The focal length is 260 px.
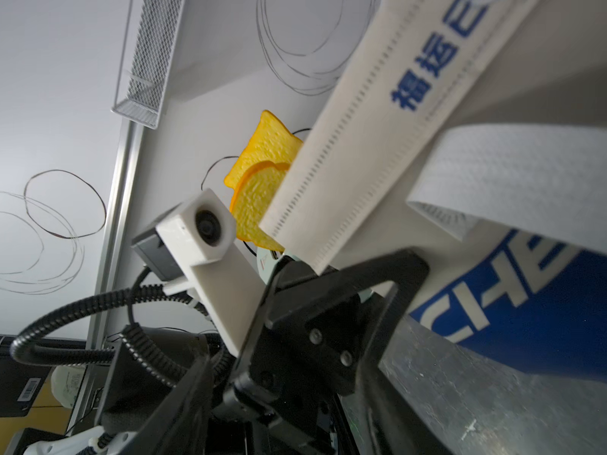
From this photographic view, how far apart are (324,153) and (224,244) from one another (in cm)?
7.8

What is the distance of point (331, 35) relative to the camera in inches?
16.22

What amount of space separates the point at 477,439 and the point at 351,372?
0.718 feet

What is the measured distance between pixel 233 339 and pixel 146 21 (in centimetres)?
37.7

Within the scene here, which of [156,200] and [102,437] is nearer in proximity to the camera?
[102,437]

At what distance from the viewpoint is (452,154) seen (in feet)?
0.27

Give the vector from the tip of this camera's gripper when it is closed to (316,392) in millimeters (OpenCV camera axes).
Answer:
(14, 33, 44)

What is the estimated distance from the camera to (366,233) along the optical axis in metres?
0.11

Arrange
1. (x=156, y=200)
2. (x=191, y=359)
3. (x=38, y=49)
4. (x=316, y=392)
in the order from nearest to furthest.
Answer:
(x=316, y=392), (x=191, y=359), (x=38, y=49), (x=156, y=200)

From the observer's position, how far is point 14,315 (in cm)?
46.0

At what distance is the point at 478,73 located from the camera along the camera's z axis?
76 millimetres

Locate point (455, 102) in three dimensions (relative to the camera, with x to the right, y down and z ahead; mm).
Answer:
(45, -35, 79)

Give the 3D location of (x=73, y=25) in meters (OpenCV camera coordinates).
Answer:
(-0.299, -0.244, 0.305)

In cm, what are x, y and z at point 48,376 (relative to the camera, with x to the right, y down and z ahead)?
(-59.0, 32.1, 54.2)

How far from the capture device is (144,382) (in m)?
0.15

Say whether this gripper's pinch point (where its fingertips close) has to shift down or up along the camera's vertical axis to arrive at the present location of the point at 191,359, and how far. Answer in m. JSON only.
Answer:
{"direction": "down", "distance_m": 0.035}

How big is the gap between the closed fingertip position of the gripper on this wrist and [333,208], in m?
0.06

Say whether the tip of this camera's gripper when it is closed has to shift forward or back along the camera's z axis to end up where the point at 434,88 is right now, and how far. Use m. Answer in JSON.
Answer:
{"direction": "back", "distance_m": 0.017}

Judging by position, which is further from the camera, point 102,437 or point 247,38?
point 247,38

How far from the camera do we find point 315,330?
13.4 centimetres

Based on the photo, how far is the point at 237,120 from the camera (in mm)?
428

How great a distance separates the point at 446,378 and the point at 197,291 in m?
0.29

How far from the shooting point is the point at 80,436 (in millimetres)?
233

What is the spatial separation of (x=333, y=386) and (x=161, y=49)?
0.41 metres

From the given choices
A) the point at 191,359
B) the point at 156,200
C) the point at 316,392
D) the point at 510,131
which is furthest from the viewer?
the point at 156,200

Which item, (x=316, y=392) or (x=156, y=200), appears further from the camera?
(x=156, y=200)

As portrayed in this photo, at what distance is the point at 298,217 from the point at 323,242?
1.5 centimetres
